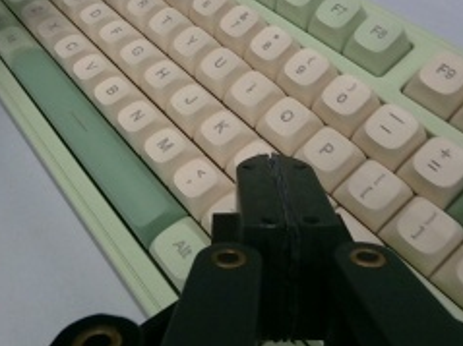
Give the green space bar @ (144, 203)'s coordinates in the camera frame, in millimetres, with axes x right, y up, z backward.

-30, -14, -143

